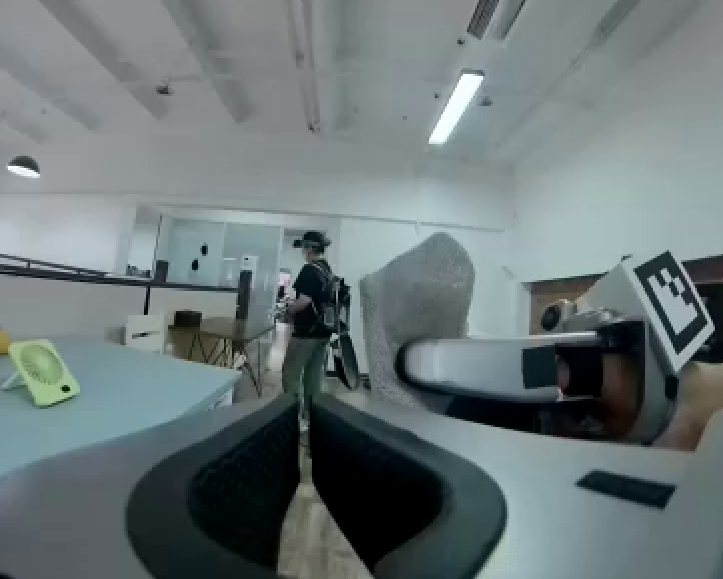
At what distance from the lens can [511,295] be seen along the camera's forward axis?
4246mm

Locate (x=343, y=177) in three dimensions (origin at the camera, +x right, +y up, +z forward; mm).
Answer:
(-224, 1597, 4117)

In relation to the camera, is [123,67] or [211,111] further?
[211,111]

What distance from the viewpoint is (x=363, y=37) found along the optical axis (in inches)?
92.85

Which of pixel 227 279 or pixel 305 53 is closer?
pixel 305 53

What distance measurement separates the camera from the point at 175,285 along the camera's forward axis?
1.866 metres

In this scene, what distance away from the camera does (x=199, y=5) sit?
1830mm

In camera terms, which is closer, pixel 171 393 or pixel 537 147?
pixel 171 393

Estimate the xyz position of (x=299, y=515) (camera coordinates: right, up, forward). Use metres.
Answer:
(-0.263, -1.164, 1.366)

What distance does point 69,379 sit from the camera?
49.6 cm

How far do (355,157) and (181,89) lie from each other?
270.4 cm

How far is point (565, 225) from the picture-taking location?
328.8cm

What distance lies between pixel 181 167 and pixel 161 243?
75.66 inches

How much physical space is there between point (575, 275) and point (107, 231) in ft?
21.731

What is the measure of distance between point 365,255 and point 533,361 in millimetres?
4048

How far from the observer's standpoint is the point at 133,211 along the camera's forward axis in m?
4.042

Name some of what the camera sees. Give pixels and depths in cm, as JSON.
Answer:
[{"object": "fan", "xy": [41, 373], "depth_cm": 43.2}]

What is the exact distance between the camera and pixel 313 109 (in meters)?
3.427
